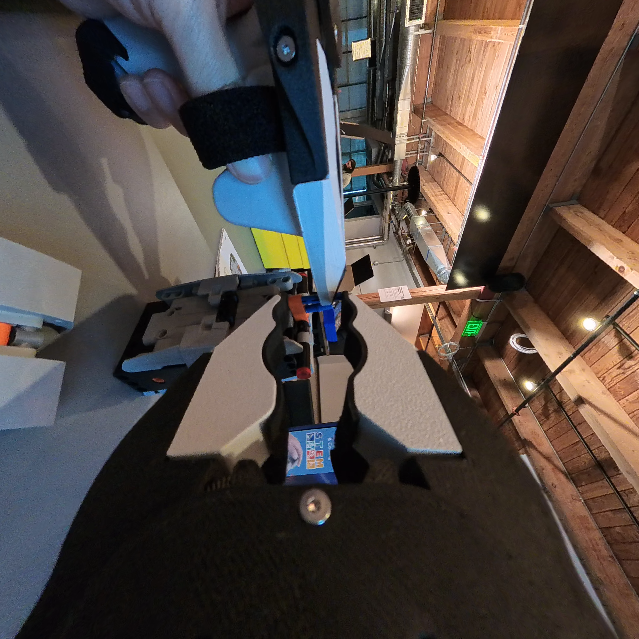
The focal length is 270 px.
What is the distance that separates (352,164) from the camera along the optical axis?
161.43 inches

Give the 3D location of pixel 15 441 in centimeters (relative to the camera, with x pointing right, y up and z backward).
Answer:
(-11.9, -4.8, -10.5)

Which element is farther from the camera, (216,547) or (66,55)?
(66,55)

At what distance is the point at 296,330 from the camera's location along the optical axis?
15.4 centimetres

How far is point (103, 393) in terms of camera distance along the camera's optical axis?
0.145 meters

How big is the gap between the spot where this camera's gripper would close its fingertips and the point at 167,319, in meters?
0.091

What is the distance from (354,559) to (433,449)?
3.0cm

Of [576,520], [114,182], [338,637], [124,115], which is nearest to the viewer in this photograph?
[338,637]

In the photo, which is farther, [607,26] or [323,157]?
[607,26]

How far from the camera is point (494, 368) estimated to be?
14.404 ft

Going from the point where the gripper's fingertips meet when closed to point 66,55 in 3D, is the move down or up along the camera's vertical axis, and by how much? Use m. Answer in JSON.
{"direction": "up", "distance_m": 0.130}

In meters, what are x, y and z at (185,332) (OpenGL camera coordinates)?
(-0.071, -0.007, -0.142)

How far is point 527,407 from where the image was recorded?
3.898 meters

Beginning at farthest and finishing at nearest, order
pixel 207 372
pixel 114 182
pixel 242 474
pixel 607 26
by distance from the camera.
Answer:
pixel 607 26 → pixel 114 182 → pixel 207 372 → pixel 242 474

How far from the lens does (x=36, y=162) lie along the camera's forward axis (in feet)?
0.408

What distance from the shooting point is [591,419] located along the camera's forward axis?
260.8 cm

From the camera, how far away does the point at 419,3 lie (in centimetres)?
444.3

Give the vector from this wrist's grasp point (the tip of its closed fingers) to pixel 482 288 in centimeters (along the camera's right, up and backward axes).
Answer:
(229.3, 42.9, -361.8)

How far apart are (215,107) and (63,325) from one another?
4.31 inches

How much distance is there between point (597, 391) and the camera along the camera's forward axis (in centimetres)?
271.4

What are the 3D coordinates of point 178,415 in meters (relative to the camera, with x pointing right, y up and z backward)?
(-0.038, -0.026, -0.072)

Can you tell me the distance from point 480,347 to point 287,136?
541.7 cm

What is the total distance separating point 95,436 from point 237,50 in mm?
187

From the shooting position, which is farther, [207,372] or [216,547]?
[207,372]

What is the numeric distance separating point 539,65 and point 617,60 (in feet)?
1.951

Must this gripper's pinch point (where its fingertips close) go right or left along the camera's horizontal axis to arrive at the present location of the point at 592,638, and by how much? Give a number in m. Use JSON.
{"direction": "right", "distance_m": 0.041}

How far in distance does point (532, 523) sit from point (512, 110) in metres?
3.240
